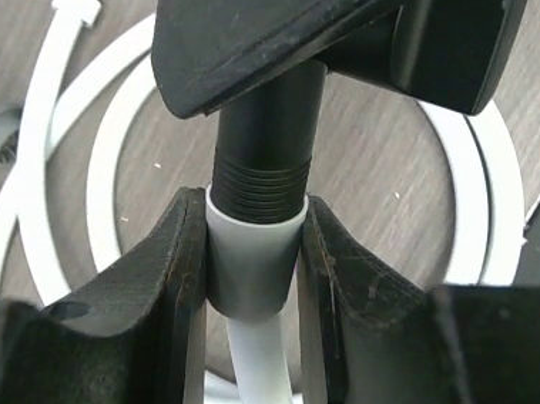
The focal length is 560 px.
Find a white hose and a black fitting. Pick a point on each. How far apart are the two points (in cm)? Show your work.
White hose: pixel (257, 349), depth ≈ 13.1 cm
Black fitting: pixel (267, 128), depth ≈ 11.1 cm
Difference in the image plane ≈ 5.2 cm
Depth difference = 13.1 - 11.1 = 2.0 cm
Straight-line distance = sqrt(difference in the image plane^2 + depth difference^2) = sqrt(5.2^2 + 2.0^2) = 5.6 cm
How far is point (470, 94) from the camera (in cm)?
10.6
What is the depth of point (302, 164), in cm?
11.9
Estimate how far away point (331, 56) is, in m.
0.111
